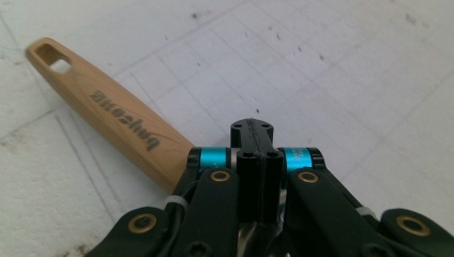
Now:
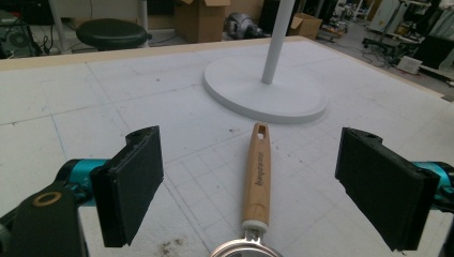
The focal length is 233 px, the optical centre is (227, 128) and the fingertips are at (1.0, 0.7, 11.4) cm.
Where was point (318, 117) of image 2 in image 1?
out of view
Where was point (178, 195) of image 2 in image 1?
[90, 157]
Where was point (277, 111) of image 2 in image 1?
out of view
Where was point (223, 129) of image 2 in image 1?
[180, 15]
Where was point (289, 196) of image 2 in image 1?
[295, 131]
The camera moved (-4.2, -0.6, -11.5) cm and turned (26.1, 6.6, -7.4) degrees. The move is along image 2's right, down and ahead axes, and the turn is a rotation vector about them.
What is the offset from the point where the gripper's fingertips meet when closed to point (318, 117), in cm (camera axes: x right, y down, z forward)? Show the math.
In image 1: out of view, so can't triangulate
Estimated depth ≈ 34.7 cm
Right of the camera = (x − centre x) × depth / focal length = (318 − 227) × 34.7 / 233 = 13.6 cm
Down from the camera = (y − centre y) × depth / focal length = (117 − 128) × 34.7 / 233 = -1.6 cm
Offset = (right, down, depth) − fingertips = (13.6, -1.6, 34.7) − (1.0, 0.7, 11.4) = (12.6, -2.3, 23.3) cm
Between the fingers? no
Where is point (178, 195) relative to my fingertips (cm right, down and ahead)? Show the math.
In image 1: (90, 157)
Lens distortion: small
Corrected for the turn = (90, 157) rotated by (-26.1, -6.6, 7.4) degrees = (11, 262)
Parallax in x = 11 − 178 = -167 px
Pixels from centre = 11 − 227 = -216 px
Depth = (focal length × move right − pixels from centre × move ahead) / parallax = (233 × (-4.2) − (-216) × (-11.5)) / (-167) = (-978.6 − 2484) / (-167) = -3462.6 / (-167) = 20.7 cm
Right of the camera = (x − centre x) × depth / focal length = (178 − 227) × 20.7 / 233 = -4.4 cm
Down from the camera = (y − centre y) × depth / focal length = (195 − 128) × 20.7 / 233 = 6.0 cm
Offset = (right, down, depth) − fingertips = (-4.4, 6.0, 20.7) − (1.0, 0.7, 11.4) = (-5.4, 5.3, 9.3) cm
Between the fingers? no
